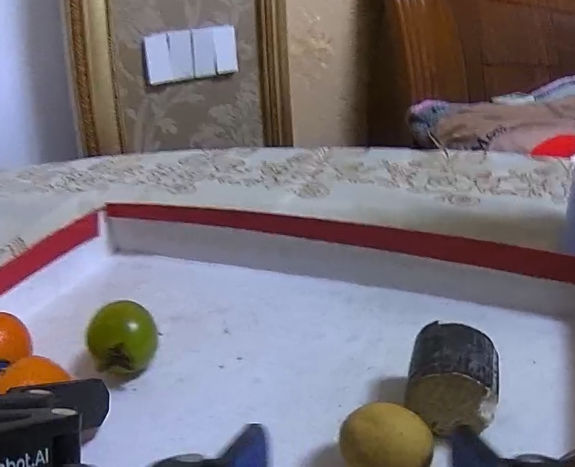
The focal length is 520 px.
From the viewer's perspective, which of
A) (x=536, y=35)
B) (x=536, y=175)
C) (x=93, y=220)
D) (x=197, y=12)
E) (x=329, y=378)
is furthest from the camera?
(x=536, y=35)

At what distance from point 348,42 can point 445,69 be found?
0.226m

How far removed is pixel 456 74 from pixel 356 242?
99.6 centimetres

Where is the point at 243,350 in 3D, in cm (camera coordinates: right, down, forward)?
(-2.1, 5.4, 23.9)

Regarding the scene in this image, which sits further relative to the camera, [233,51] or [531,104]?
[531,104]

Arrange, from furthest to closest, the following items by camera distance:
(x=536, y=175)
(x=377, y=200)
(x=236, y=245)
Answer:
(x=536, y=175) > (x=377, y=200) > (x=236, y=245)

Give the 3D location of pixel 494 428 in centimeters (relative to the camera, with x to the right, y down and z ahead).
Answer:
(7.8, 7.3, 17.6)

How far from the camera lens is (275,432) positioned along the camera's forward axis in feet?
0.620

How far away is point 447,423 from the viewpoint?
16.6 cm

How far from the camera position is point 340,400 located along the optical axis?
0.200 metres

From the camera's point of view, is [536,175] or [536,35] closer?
[536,175]

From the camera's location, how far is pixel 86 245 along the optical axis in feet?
1.089

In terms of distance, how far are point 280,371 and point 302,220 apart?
9.7cm

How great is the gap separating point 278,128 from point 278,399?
88.9cm

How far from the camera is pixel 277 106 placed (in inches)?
40.66

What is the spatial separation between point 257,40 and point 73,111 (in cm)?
37.2

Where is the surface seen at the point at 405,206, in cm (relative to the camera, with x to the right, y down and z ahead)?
(8.9, -2.2, 39.1)

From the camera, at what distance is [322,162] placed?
0.506 metres

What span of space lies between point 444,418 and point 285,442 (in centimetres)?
6.0

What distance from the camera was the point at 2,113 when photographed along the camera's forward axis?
854 millimetres

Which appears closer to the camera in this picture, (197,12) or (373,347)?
(373,347)

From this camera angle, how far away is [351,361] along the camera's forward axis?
222 mm

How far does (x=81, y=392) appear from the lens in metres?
0.166
